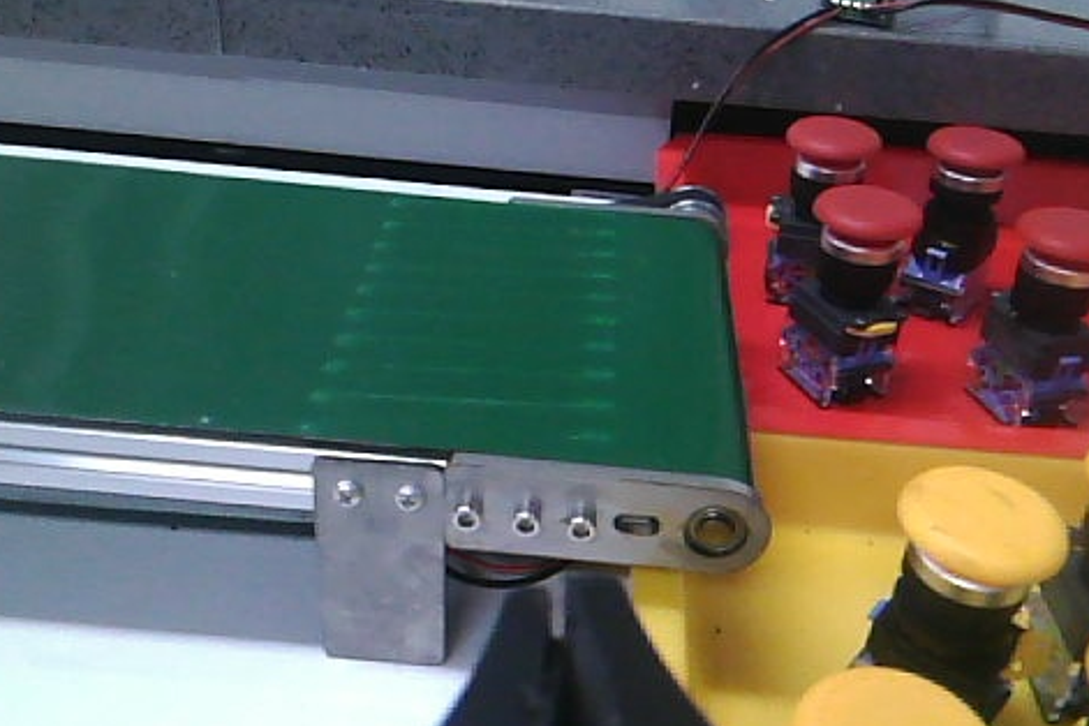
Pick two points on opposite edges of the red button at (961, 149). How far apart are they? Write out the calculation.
Actual size ≈ 3.7 cm
Endpoints: (928, 149), (1023, 149)
Size in the image = 1023 − 928 = 95 px
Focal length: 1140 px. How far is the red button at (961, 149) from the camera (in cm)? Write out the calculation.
Distance = focal length × actual size ÷ size in the image = 1140 × 3.7 ÷ 95 = 44.4 cm
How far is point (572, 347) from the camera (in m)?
0.33
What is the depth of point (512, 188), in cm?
59.8
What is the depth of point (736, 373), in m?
0.33
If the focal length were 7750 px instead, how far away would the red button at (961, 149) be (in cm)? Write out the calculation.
Distance = focal length × actual size ÷ size in the image = 7750 × 3.7 ÷ 95 = 301.8 cm
